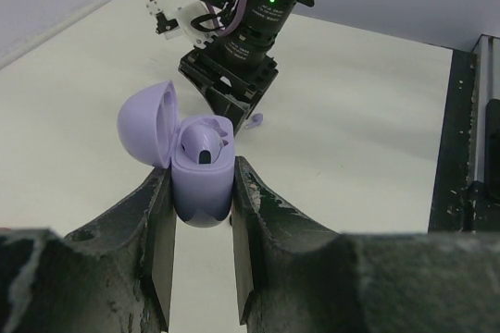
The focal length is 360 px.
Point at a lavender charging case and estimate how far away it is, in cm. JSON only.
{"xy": [196, 145], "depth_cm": 11.4}
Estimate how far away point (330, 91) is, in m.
0.573
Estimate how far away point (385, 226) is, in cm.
40.0
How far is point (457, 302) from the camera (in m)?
0.031
